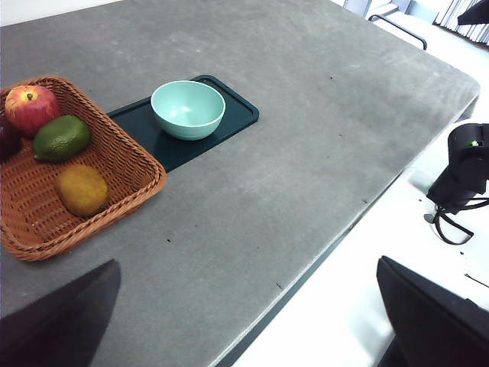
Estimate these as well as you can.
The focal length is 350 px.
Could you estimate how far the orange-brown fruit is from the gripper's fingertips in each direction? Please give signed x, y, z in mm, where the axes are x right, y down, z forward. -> (-207, -21, 306)
